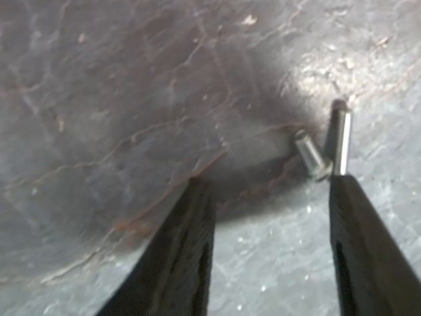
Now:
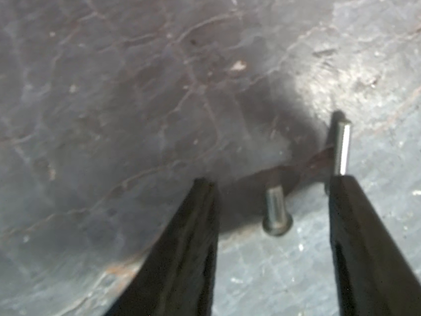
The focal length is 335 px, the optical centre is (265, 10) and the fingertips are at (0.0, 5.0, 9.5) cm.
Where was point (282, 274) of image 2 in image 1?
[289, 236]
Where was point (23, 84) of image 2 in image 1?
[32, 31]
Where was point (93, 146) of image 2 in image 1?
[102, 98]
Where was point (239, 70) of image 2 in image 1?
[249, 25]
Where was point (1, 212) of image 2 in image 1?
[9, 163]
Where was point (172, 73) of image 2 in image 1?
[183, 26]
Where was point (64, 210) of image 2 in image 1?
[73, 163]
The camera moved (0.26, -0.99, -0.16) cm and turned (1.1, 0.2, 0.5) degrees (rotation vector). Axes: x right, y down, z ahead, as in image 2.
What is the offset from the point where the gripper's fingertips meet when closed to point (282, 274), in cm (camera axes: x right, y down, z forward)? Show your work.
In image 1: (289, 236)
Lens distortion: small
Without the rotation = (289, 236) rotated by (-1.1, -0.2, -0.5) degrees = (290, 245)
Disparity in y = 245 − 274 = -29 px
Pixels from centre = 245 − 10 = 235 px
Depth = (focal length × move down − pixels from centre × move ahead) ÷ disparity = (335 × (-0.99) − 235 × (-0.16)) ÷ (-29) = (-331.65 − (-37.6)) ÷ (-29) = -294.05 ÷ (-29) = 10.1 cm
Right of the camera ≈ 0.5 cm
Down from the camera ≈ 7.5 cm
Offset = (right, down, depth) − fingertips = (0.5, 7.5, 10.1) − (0.0, 5.0, 9.5) = (0.5, 2.5, 0.6) cm
Would closing now pinch that exact spot? no
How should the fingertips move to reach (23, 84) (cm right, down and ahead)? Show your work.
In image 1: (32, 31)
Lens distortion: small
Without the rotation = (32, 31) rotated by (-1.1, -0.2, -0.5) degrees = (30, 40)
Disparity in y = 40 − 84 = -44 px
Pixels from centre = 40 − 10 = 30 px
Depth = (focal length × move down − pixels from centre × move ahead) ÷ disparity = (335 × (-0.99) − 30 × (-0.16)) ÷ (-44) = (-331.65 − (-4.8)) ÷ (-44) = -326.85 ÷ (-44) = 7.4 cm
Right of the camera = (x − centre x) × depth ÷ focal length = (23 − 265) × 7.4 ÷ 335 = -5.3 cm
Down from the camera = (y − centre y) × depth ÷ focal length = (84 − 10) × 7.4 ÷ 335 = 1.6 cm
Offset = (right, down, depth) − fingertips = (-5.3, 1.6, 7.4) − (0.0, 5.0, 9.5) = (-5.3, -3.4, -2.1) cm
Would closing now pinch that exact spot? no
